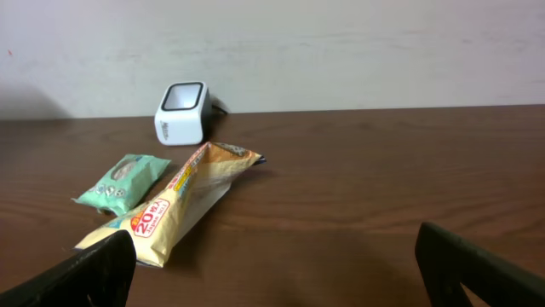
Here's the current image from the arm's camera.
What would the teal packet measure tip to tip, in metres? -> My estimate is 0.102 metres.
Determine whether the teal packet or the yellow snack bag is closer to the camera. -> The yellow snack bag, it seems.
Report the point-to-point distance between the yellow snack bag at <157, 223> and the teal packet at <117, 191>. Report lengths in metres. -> Estimated: 0.149 metres.
